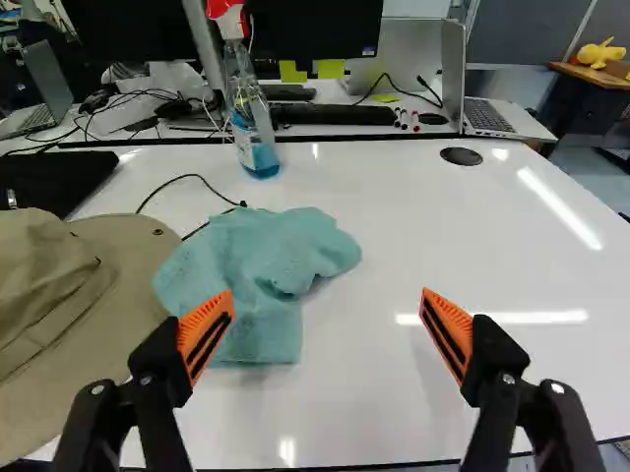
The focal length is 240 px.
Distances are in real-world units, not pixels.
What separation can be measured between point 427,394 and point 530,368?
4.24 inches

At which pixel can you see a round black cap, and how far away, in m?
(462, 157), 0.523 m

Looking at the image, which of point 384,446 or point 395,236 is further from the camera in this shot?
point 395,236

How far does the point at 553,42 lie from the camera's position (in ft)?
5.288

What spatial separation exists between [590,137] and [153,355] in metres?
3.573

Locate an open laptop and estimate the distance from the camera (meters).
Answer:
(488, 116), 0.656 meters

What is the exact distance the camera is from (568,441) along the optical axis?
79 mm

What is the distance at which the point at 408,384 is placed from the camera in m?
0.208

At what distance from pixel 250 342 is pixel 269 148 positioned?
1.120 feet

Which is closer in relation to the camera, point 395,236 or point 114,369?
point 114,369

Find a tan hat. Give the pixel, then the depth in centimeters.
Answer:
[119,279], 26.5 centimeters

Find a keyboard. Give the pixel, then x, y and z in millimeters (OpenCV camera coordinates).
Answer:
[335, 114], at (31, -355, 638)

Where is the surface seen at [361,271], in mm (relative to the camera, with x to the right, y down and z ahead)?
(49, 34, 301)

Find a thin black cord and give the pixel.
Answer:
(159, 188)

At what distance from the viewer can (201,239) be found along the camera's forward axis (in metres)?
0.269

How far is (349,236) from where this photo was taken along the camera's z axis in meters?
0.318

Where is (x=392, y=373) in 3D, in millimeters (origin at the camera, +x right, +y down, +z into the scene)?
(63, 117, 215)

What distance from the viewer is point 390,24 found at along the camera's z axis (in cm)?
66.1

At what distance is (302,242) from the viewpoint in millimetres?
282

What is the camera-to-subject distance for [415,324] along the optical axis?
0.250 m

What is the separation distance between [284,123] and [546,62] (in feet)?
7.701

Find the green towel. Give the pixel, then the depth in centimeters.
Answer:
(262, 271), 23.9 centimeters

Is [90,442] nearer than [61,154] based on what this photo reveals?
Yes
